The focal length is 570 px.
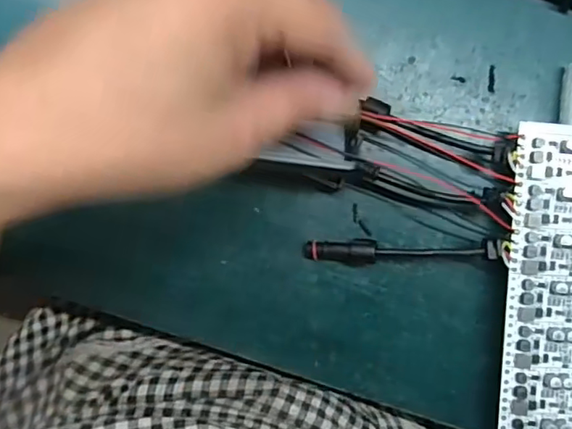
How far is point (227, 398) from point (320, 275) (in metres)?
0.092

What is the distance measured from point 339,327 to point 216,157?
14.1 cm

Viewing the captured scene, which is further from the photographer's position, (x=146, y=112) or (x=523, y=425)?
(x=523, y=425)

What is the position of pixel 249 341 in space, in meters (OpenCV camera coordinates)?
(-0.018, 0.065, 0.298)

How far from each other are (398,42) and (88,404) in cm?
26.2

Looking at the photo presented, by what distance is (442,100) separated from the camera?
28.9 cm

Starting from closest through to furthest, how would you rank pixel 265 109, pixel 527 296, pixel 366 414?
pixel 265 109
pixel 527 296
pixel 366 414

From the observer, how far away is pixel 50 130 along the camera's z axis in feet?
0.549

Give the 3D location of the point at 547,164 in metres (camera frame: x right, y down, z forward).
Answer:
(0.129, -0.025, 0.268)

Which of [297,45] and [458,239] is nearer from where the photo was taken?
[297,45]

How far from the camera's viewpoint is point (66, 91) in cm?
16.7

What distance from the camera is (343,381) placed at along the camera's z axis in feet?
0.966

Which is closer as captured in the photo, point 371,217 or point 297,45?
point 297,45

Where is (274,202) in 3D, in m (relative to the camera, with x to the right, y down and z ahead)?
(-0.005, -0.006, 0.297)

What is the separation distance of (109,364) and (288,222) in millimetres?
151

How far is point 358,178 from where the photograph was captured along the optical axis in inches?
12.13

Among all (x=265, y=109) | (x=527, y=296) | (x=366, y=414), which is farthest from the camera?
(x=366, y=414)

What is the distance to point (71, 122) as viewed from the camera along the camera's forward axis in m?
0.167

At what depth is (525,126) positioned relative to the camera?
26.9cm

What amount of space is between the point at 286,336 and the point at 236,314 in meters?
0.027

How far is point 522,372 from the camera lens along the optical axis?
27.1 cm

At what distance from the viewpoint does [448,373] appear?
288mm

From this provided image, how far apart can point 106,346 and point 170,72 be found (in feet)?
0.805
